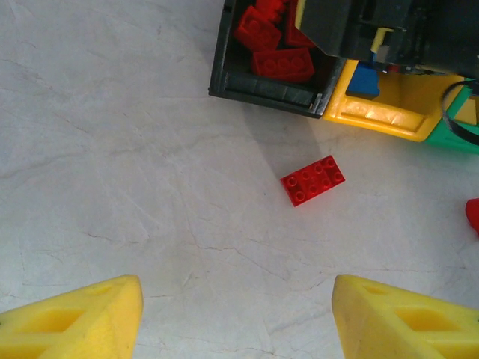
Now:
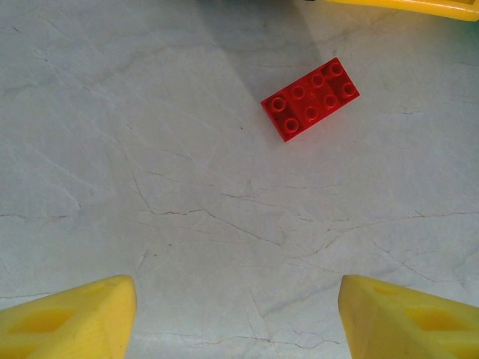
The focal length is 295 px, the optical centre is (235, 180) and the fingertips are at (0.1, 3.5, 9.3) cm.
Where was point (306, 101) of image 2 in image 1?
[310, 181]
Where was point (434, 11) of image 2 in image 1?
[391, 134]
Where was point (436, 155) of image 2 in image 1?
[397, 226]
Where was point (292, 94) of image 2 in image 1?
[301, 176]
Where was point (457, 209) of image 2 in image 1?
[412, 267]
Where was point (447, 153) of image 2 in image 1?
[405, 226]
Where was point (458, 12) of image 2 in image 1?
[407, 135]
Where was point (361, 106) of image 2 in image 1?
[346, 188]
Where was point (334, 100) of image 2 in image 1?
[329, 182]
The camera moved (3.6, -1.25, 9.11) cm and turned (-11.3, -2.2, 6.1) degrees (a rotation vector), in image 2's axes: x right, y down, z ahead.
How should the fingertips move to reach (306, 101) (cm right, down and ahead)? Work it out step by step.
Match in image 1: (310, 181)
Lens distortion: small
Corrected for the turn = (310, 181) rotated by (11.3, 2.2, -6.1) degrees = (320, 113)
Shift in x = 320 - 306 = 14 px
Pixels from centre = 320 - 235 = 85 px
Depth = (focal length × move right - pixels from centre × move ahead) / shift = (295 × 3.6 - 85 × 9.11) / 14 = (1062 - 774.35) / 14 = 287.65 / 14 = 20.5 cm
Right of the camera = (x - centre x) × depth / focal length = (306 - 235) × 20.5 / 295 = 4.9 cm
Down from the camera = (y - centre y) × depth / focal length = (101 - 180) × 20.5 / 295 = -5.5 cm
Offset = (right, down, depth) - fingertips = (4.9, -5.5, 20.5) - (0.1, 3.5, 9.3) = (4.8, -9.0, 11.2) cm
Would the fingertips close on that exact spot? no
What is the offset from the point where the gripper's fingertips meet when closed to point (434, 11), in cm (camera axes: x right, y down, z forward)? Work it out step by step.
Match in image 1: (391, 134)
Lens distortion: small
Corrected for the turn = (391, 134) rotated by (11.3, 2.2, -6.1) degrees = (406, 51)
Shift in y = 51 - 11 = 40 px
Pixels from centre = 51 - 180 = -129 px
Depth = (focal length × move down - pixels from centre × move ahead) / shift = (295 × (-1.25) - (-129) × 9.11) / 40 = (-368.75 - (-1175.19)) / 40 = 806.44 / 40 = 20.2 cm
Right of the camera ≈ 13.8 cm
Down from the camera ≈ -11.7 cm
Offset = (right, down, depth) - fingertips = (13.8, -11.7, 20.2) - (0.1, 3.5, 9.3) = (13.7, -15.2, 10.9) cm
Would the fingertips close on that exact spot? no
